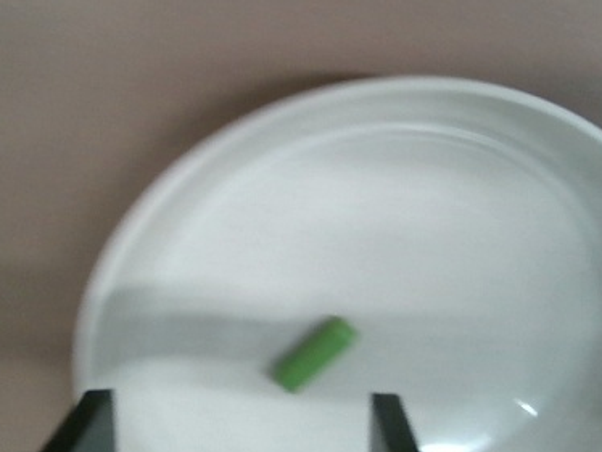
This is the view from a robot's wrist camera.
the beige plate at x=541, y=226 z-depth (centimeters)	20
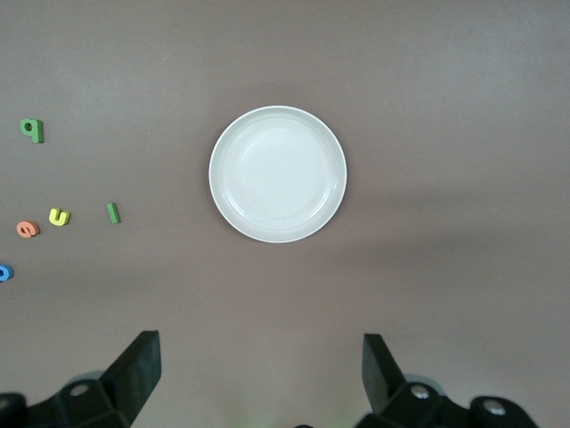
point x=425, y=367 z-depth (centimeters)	61
